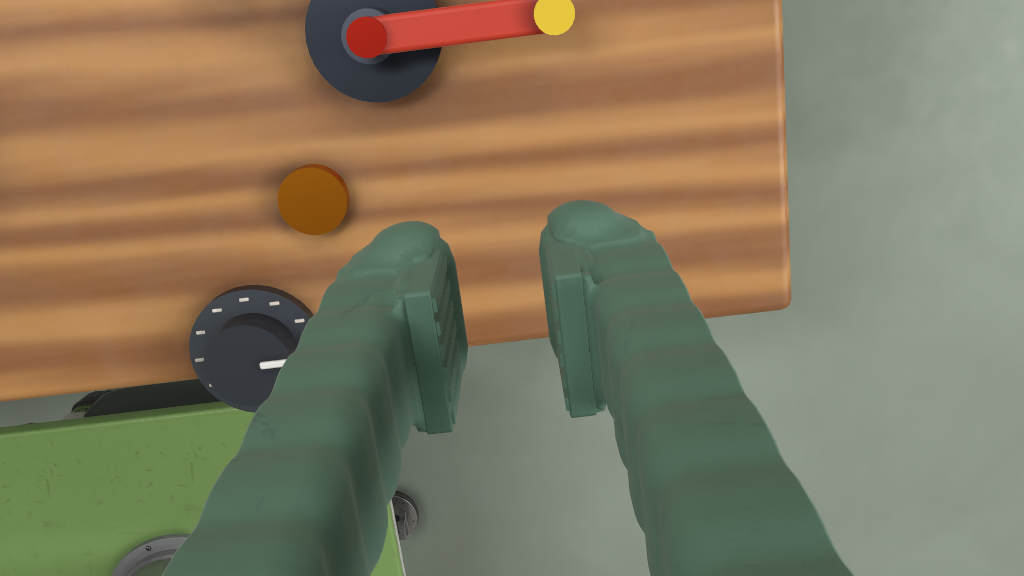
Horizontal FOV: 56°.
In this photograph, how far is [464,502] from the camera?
172.6cm

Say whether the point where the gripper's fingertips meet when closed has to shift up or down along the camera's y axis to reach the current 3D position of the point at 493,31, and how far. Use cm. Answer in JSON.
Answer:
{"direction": "up", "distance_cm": 18.0}

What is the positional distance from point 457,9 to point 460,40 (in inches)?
0.82

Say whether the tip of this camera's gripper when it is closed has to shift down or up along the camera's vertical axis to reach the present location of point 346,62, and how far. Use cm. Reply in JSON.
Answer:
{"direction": "up", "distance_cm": 16.9}

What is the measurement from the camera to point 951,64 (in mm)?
1485

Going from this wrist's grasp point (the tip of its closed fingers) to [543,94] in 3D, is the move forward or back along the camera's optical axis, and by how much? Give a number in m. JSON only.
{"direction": "forward", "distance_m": 0.508}

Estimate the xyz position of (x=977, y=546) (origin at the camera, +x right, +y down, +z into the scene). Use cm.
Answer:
(84.9, 47.2, 176.5)

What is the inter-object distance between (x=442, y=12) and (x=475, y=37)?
0.092 ft

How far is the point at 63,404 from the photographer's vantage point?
1.657 m

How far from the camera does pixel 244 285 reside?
2.590 feet

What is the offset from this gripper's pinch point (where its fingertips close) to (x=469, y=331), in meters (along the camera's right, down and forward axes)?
(-0.033, 0.033, 0.571)

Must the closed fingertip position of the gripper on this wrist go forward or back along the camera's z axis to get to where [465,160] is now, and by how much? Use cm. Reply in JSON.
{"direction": "forward", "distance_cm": 52.4}

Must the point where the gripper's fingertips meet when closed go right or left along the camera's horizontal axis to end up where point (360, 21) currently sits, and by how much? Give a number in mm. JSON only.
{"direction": "left", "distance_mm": 102}

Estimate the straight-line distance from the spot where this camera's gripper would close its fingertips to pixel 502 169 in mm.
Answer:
535

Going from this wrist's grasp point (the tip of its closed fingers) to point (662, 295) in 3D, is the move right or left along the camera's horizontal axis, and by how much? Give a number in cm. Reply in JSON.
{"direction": "right", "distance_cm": 3.1}

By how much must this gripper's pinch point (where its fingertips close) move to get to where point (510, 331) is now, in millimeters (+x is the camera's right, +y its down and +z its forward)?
(1, 33, 571)

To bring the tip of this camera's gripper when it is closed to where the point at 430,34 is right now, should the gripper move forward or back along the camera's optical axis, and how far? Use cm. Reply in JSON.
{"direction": "forward", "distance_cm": 43.6}

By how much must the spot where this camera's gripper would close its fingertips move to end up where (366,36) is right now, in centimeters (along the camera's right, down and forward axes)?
(-9.8, -17.6, 43.3)

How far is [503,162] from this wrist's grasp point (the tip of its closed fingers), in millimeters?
535

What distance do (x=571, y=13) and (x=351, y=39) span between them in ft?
0.499
